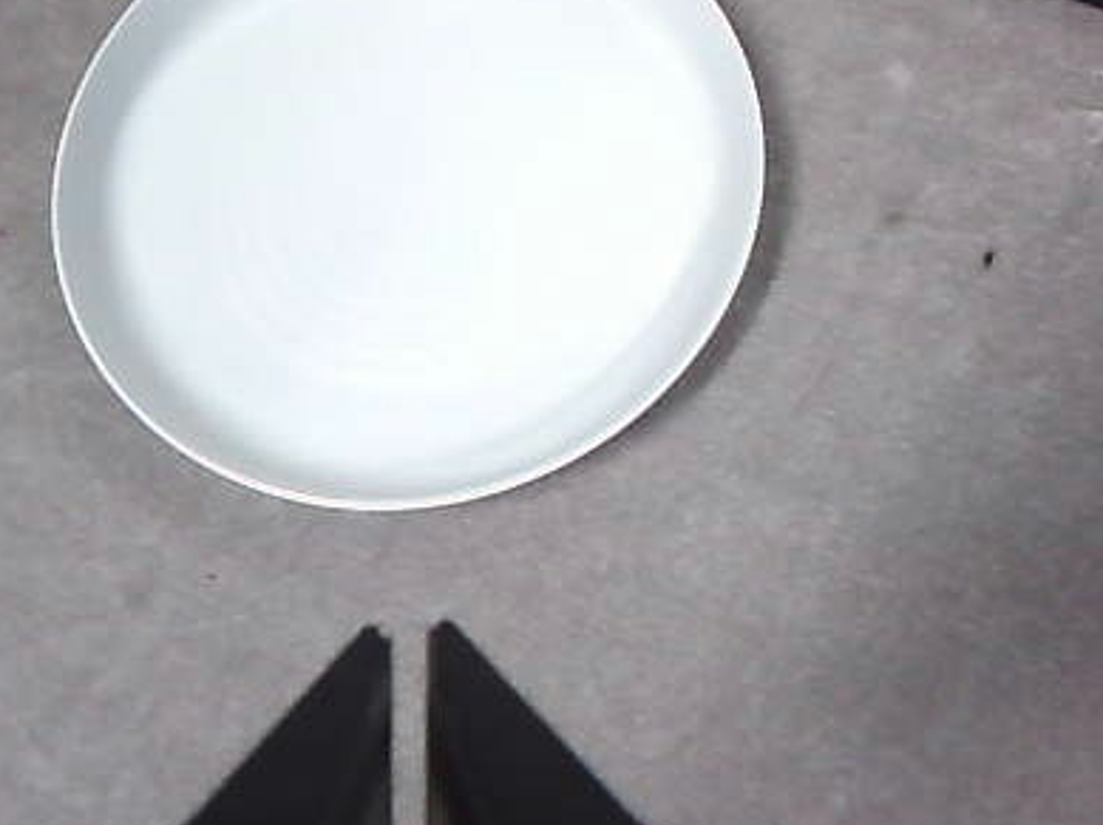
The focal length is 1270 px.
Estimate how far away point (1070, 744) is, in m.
0.28
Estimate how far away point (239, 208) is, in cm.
35.2
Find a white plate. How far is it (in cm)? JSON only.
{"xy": [409, 182], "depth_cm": 34.7}
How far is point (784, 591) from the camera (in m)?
0.30
